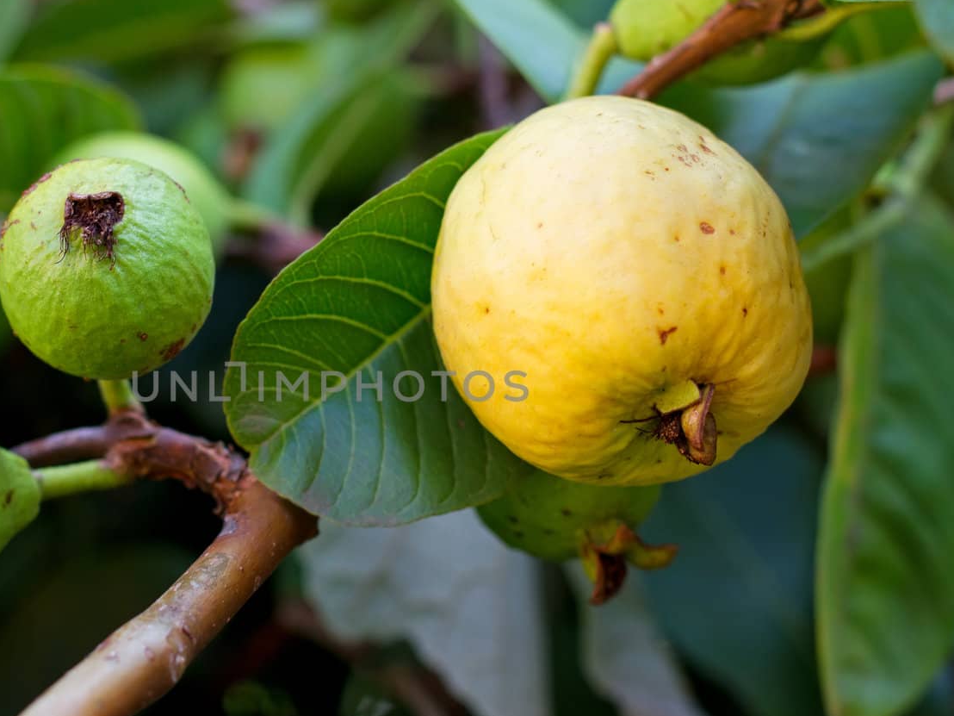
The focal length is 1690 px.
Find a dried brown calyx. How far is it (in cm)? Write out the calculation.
Position in the image: (620, 561)
Edge pixels: (586, 575), (675, 545)
Apparent size = sqrt((675 - 586)^2 + (575 - 545)^2) = 94 px
Actual size ≈ 1.5 cm
Depth = focal length * actual size / apparent size = 1690 * 1.5 / 94 = 27.0 cm
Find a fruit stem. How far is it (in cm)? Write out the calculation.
Position in the image: (78, 478)
Edge pixels: (37, 482), (129, 474)
Apparent size = sqrt((129 - 37)^2 + (482 - 474)^2) = 92 px
Actual size ≈ 1.5 cm
Depth = focal length * actual size / apparent size = 1690 * 1.5 / 92 = 27.6 cm
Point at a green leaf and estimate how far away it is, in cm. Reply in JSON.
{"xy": [903, 471], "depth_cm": 36.8}
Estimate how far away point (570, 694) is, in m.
0.458
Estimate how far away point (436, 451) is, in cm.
27.1
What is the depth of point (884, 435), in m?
0.368
